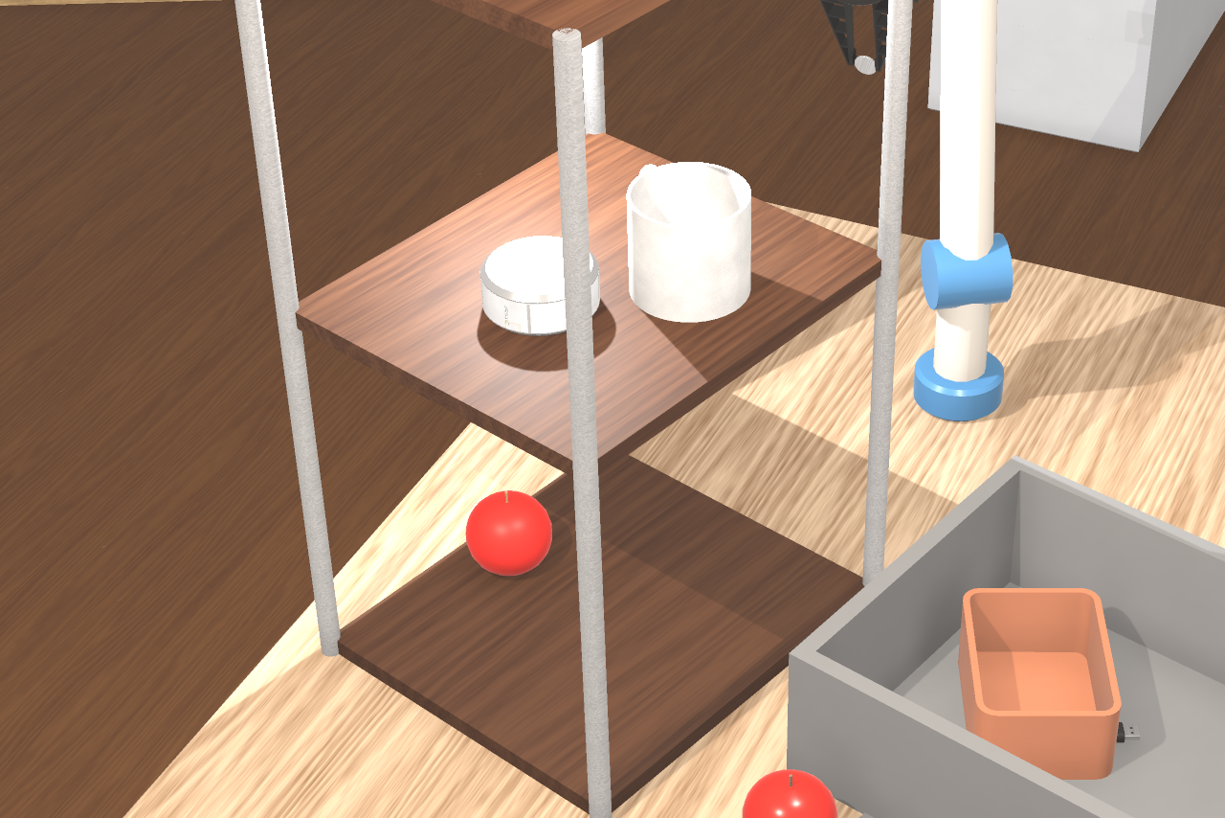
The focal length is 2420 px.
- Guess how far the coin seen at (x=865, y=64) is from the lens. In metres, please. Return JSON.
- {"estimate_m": 2.42}
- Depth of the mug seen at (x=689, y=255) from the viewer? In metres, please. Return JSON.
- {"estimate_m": 1.69}
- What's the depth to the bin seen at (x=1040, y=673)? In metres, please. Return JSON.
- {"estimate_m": 1.90}
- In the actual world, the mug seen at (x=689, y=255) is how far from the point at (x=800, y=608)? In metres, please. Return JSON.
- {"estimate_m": 0.39}
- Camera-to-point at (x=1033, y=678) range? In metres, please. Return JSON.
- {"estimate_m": 1.89}
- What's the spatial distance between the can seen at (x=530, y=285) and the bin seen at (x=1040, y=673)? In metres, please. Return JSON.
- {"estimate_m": 0.53}
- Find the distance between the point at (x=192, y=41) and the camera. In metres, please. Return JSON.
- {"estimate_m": 4.15}
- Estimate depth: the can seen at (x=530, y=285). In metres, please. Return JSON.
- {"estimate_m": 1.70}
